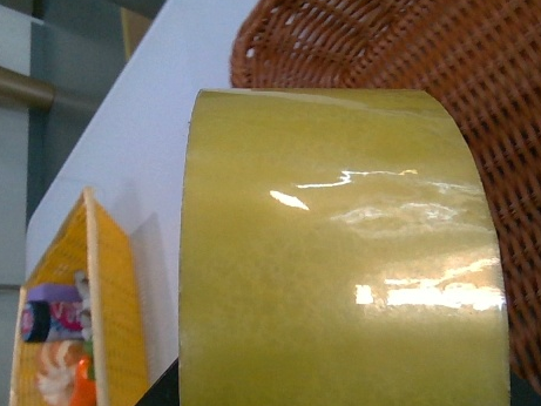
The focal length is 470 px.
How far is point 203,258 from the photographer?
0.07 m

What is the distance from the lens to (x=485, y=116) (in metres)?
0.22

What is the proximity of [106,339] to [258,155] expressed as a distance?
0.40m

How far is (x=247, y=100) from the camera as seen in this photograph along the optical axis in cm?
8.8

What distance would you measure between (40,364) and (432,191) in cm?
61.1

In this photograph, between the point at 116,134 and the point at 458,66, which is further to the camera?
the point at 116,134

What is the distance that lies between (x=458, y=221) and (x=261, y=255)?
0.104 feet

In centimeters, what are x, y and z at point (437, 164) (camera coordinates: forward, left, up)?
(7.8, -2.8, 0.6)

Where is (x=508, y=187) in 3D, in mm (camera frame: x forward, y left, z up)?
(206, -108, 7)

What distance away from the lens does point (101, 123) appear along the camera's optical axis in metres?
0.69

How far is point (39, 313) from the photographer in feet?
1.69

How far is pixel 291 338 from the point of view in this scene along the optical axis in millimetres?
65

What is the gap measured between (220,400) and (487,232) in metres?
0.05

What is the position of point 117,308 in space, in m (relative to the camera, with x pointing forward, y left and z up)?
(0.456, 0.148, -0.103)

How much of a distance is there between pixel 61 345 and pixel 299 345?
569 mm

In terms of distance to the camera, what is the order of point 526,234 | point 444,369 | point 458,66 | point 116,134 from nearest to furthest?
point 444,369, point 526,234, point 458,66, point 116,134

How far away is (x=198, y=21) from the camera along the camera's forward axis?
500mm

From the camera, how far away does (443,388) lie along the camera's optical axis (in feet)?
0.21

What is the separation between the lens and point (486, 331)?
67mm

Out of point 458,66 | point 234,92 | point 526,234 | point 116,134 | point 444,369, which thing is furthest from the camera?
point 116,134

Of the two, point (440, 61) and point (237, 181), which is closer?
point (237, 181)

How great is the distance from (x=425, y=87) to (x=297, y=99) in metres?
0.19
